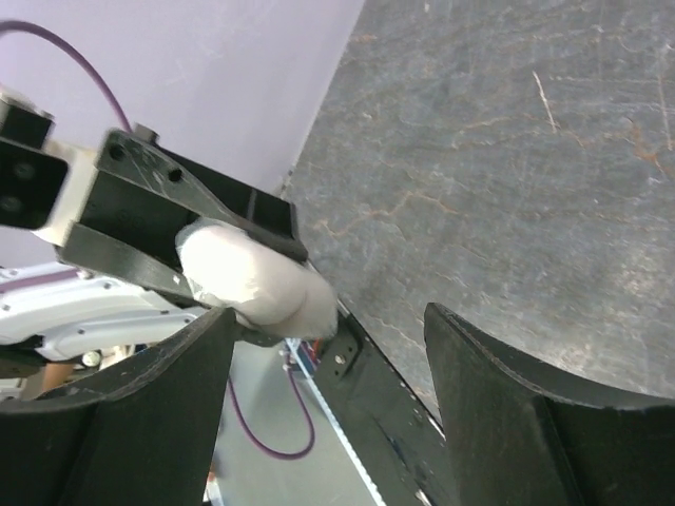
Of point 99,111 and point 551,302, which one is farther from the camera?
Point 99,111
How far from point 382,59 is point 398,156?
15.8 cm
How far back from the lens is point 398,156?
51.5 cm
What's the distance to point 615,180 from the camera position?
32.0 cm
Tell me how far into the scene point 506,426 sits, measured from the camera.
7.9 cm
